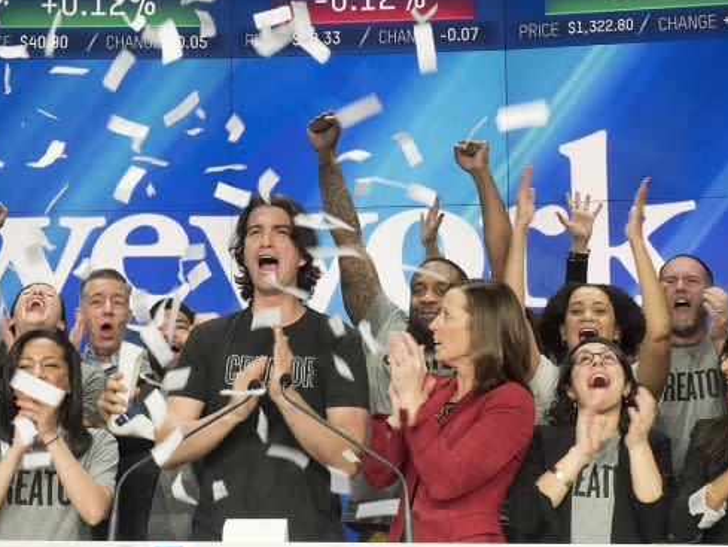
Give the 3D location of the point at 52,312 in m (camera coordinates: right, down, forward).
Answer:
(-0.90, 0.11, 4.35)

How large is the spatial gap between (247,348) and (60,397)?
1.51 feet

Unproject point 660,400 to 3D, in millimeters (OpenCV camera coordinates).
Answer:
(797, 341, 4136)

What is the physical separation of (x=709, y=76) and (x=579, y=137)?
21.5 inches

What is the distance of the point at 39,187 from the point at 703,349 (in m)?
2.77

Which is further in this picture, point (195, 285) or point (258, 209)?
point (195, 285)

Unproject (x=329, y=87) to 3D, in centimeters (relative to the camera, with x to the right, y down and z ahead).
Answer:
(-14, -74, 600)

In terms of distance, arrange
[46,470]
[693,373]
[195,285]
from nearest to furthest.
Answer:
1. [46,470]
2. [693,373]
3. [195,285]

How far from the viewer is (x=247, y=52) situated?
19.8 ft

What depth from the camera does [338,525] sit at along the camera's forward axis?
3339 millimetres

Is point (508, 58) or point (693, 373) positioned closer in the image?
point (693, 373)

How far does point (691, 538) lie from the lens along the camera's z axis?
3.46m

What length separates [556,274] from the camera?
5.88 metres

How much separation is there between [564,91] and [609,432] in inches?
109

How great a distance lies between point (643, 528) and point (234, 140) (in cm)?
305

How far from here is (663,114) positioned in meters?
5.90

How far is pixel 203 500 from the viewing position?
3.31 meters

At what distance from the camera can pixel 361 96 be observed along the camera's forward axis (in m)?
5.97

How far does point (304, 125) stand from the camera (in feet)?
19.6

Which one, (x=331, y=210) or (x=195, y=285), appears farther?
(x=195, y=285)

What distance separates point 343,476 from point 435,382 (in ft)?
1.03

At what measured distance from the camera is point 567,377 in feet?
11.9

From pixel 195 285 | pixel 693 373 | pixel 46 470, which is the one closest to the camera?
pixel 46 470
